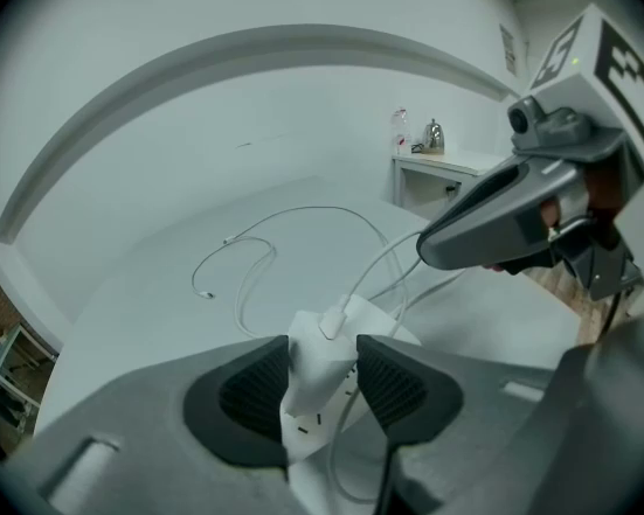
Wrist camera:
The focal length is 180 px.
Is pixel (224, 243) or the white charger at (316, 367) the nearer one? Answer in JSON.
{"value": "white charger at (316, 367)"}
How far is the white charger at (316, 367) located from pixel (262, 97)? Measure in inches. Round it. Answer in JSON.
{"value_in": 41}
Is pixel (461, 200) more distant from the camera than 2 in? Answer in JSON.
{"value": true}
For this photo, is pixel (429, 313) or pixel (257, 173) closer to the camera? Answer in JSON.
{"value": "pixel (429, 313)"}
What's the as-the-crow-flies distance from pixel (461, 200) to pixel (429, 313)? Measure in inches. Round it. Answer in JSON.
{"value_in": 5}
